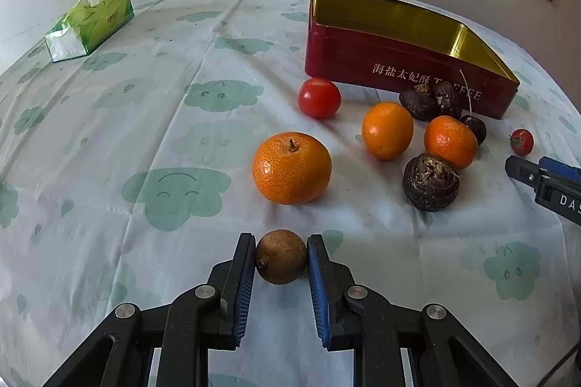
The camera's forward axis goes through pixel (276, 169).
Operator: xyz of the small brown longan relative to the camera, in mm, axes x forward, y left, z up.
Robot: (109, 0, -36)
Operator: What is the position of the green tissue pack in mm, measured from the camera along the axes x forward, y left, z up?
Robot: (252, 266, 212)
